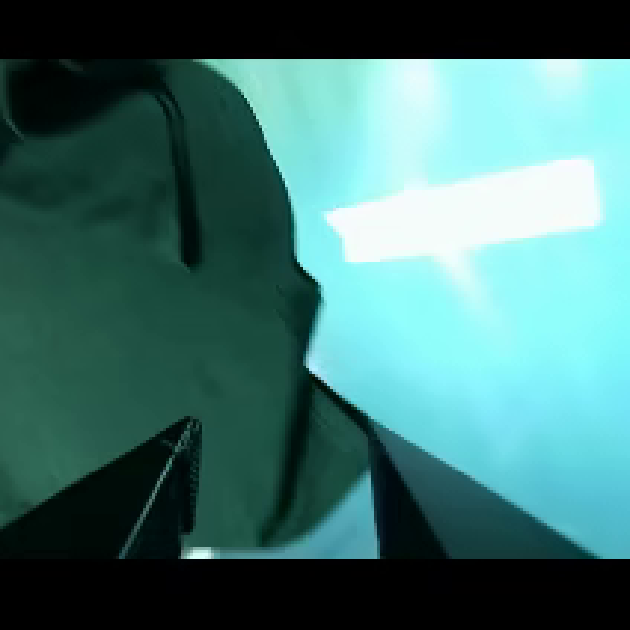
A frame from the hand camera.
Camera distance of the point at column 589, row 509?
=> It's about 0.291 metres away.
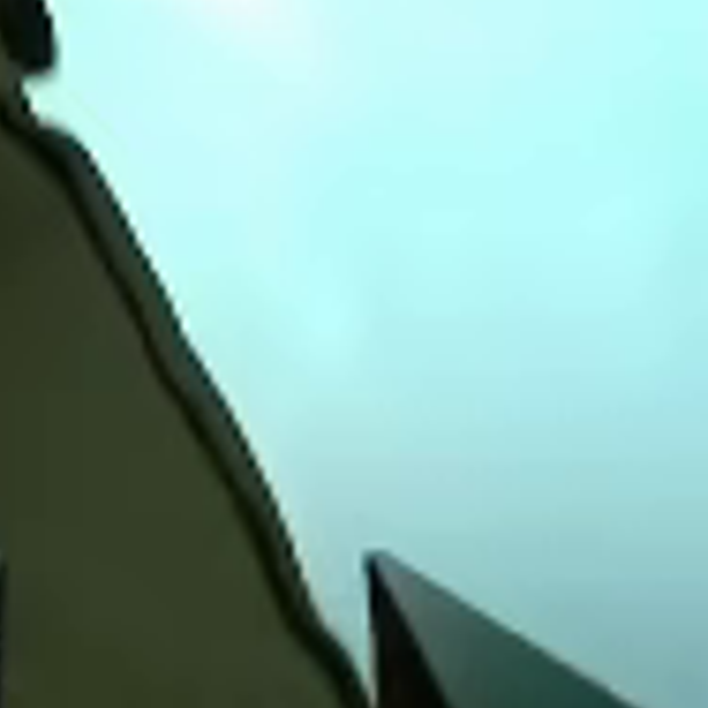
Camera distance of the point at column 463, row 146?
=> It's about 0.302 metres away.
